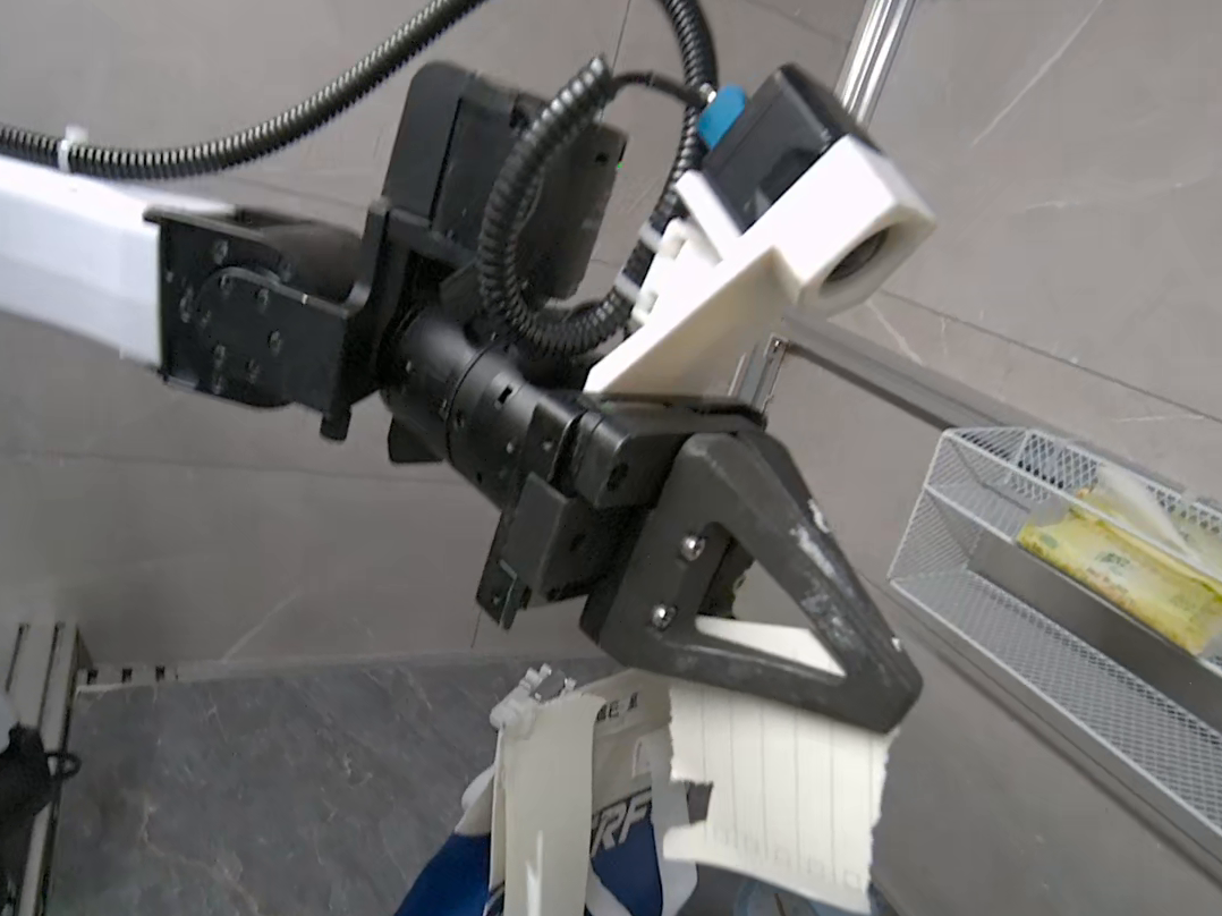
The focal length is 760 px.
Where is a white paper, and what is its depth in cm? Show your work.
Location: (790, 769)
Opposite edges: (675, 776), (876, 820)
Size in pixels = √((876 - 675)² + (820 - 776)²) = 206 px
True size ≈ 5.5 cm
Depth = focal length · true size / size in pixels = 760 · 5.5 / 206 = 20.3 cm
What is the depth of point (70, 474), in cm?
69.9
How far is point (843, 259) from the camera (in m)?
0.180
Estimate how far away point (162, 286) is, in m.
0.252
